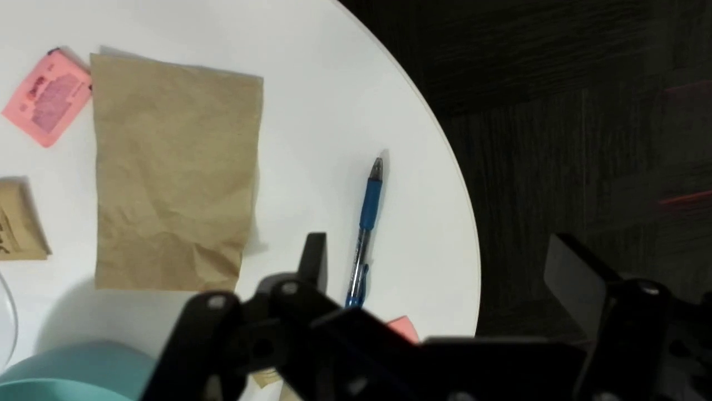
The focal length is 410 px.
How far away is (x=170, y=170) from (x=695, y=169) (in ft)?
4.50

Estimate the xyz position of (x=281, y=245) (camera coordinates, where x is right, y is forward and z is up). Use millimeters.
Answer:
(-60, 315, -33)

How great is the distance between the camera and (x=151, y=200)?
0.29 metres

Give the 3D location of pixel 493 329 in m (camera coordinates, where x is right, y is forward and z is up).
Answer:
(0.427, 1.296, -0.406)

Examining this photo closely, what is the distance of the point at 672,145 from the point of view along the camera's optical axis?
1.11m

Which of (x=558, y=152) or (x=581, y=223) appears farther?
(x=581, y=223)

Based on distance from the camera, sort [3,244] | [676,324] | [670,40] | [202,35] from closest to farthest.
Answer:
[676,324]
[202,35]
[3,244]
[670,40]

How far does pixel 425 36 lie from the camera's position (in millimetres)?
978

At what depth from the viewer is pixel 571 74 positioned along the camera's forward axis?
1.03m

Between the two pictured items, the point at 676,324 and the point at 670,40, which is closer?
the point at 676,324

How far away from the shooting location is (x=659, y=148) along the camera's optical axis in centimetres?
111.6

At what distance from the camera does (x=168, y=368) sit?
8.5 cm

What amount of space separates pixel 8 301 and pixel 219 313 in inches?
12.54

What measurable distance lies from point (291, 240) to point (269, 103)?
10.4 centimetres

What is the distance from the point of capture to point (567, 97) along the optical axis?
3.450ft

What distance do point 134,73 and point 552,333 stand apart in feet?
4.55

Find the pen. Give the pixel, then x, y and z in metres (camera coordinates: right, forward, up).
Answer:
(365,229), at (0.005, 0.306, -0.020)

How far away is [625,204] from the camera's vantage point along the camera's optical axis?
1.17 meters
